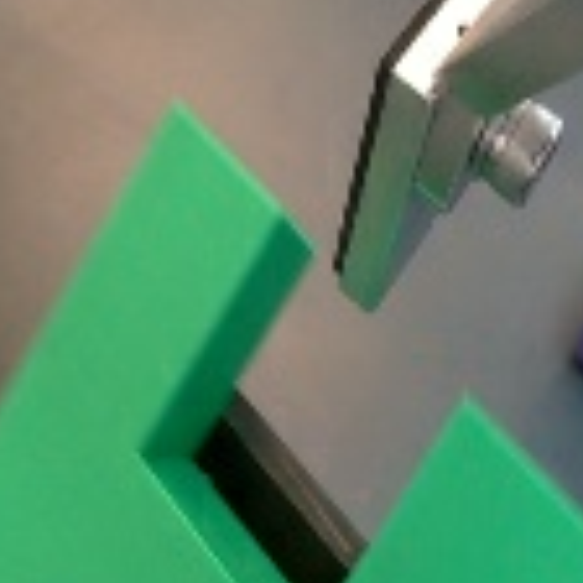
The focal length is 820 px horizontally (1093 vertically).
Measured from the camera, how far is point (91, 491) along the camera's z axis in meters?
0.157

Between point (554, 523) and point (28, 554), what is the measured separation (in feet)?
0.315

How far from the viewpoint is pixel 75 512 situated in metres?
0.157

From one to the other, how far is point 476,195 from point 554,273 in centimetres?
3.4

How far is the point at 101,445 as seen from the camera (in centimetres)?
15.7

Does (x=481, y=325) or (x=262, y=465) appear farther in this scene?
(x=481, y=325)

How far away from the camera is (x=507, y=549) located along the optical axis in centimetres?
13.8

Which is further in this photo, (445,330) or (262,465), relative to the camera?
(445,330)

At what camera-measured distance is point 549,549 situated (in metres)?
0.137

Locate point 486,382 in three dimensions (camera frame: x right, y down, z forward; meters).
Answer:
(0.060, 0.021, 0.270)

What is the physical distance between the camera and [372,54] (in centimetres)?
33.9

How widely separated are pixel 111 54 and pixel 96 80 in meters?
0.013

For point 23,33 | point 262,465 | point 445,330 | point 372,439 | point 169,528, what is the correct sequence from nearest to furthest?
point 169,528, point 262,465, point 372,439, point 445,330, point 23,33

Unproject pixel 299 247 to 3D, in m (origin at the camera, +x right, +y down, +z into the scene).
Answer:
(0.001, -0.007, 0.170)

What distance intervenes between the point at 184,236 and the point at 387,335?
12.4 centimetres

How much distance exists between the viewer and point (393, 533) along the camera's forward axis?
0.143 meters

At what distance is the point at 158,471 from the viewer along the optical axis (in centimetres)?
15.8

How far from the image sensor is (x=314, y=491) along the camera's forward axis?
18.0cm

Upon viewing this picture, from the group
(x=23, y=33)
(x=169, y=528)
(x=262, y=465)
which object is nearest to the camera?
(x=169, y=528)

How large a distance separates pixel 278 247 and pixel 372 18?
210 mm

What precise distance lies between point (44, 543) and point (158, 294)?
0.044 m

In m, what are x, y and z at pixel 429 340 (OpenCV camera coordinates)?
(0.043, 0.012, 0.273)
